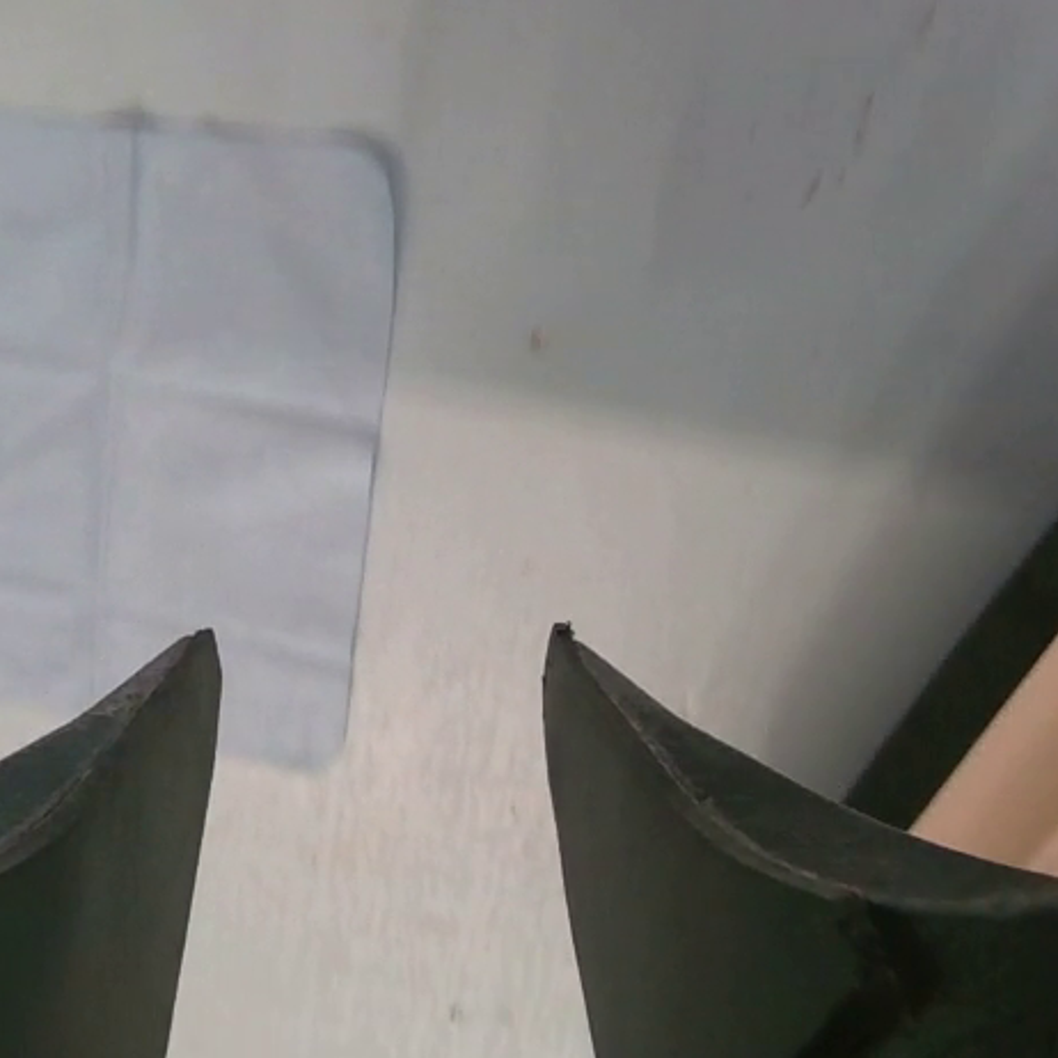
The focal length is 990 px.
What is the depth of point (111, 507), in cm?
22.9
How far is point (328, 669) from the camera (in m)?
0.227
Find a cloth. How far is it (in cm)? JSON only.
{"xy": [113, 280], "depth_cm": 21.5}
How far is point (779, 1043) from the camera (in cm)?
6.2
